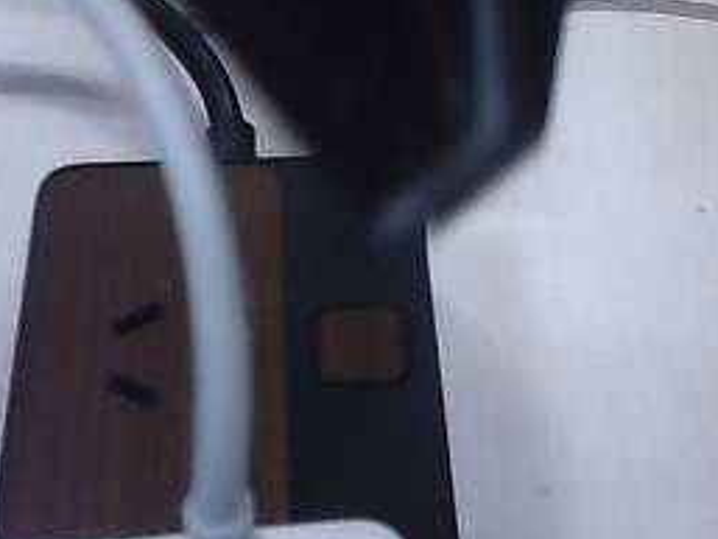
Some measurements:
**Question:** Give me the range from the camera to the black power strip at 392,495. Give it in inches.
**Answer:** 6.6in.

**Question:** Under 4in from the camera, the spot at pixel 641,210? (yes/no)
**Answer:** No.

**Question:** From this vantage point, how far off is the spot at pixel 51,400? Give it in inches.
**Answer:** 6.9in.

**Question:** What's the z-distance of the spot at pixel 551,364 from the camera? Give it in inches.
**Answer:** 8.7in.

**Question:** Order the spot at pixel 291,300 and the spot at pixel 694,127 by distance to the camera: which is closest?
**Answer:** The spot at pixel 291,300.

